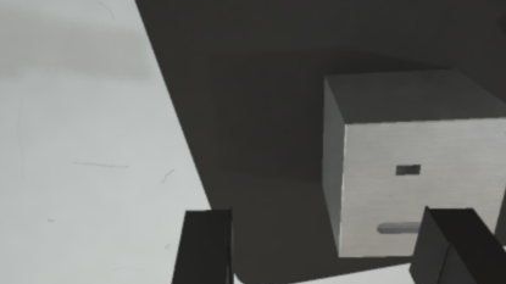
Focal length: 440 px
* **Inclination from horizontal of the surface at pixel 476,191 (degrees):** 0
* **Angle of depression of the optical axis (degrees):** 66
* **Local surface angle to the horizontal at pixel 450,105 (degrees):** 90
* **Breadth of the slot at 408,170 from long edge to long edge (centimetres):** 0.5
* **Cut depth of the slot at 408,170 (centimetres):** 0.6
